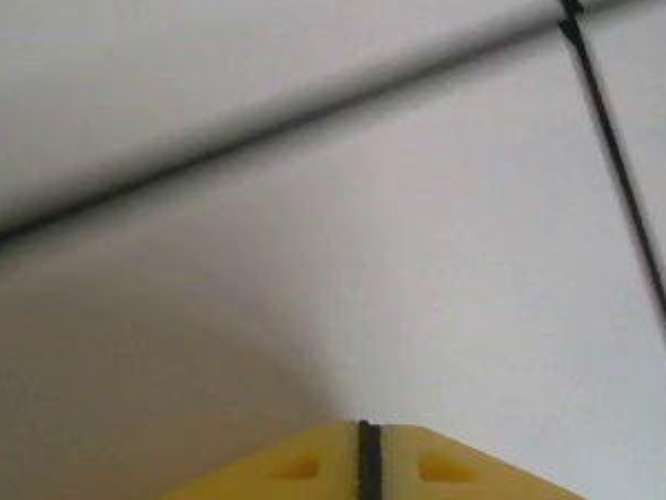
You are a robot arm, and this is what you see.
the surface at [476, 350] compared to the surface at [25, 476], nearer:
surface at [25, 476]
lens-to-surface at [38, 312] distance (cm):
8.3
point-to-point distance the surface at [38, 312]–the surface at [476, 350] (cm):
5.4
